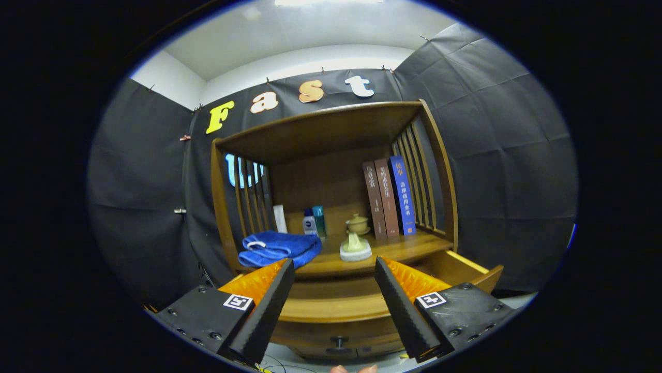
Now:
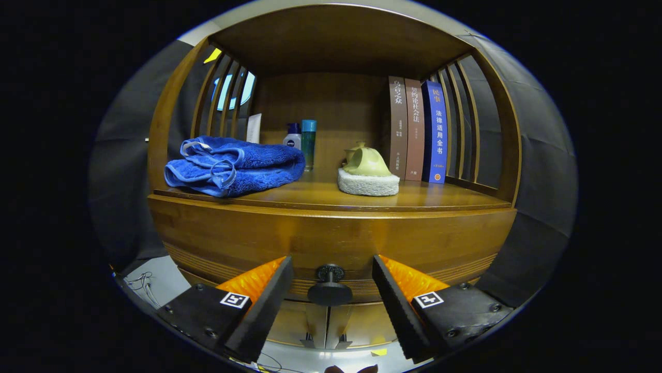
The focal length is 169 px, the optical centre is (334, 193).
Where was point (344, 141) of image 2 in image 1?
[345, 212]
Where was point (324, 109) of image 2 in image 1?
[325, 187]
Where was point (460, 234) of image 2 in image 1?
hidden
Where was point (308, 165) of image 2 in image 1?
[323, 237]
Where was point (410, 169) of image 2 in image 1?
[390, 230]
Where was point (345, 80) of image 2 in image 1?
[334, 161]
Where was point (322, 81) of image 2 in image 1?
[317, 166]
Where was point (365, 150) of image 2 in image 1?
[350, 236]
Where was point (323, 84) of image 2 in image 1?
[319, 168]
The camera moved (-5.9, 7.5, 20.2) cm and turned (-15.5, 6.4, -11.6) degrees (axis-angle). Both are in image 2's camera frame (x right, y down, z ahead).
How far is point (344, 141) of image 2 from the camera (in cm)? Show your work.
Match in image 1: (345, 212)
Lens distortion: too large to triangulate
Depth: about 46.9 cm
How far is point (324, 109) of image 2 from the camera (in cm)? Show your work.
Match in image 1: (325, 187)
Lens distortion: too large to triangulate
Depth: about 44.4 cm
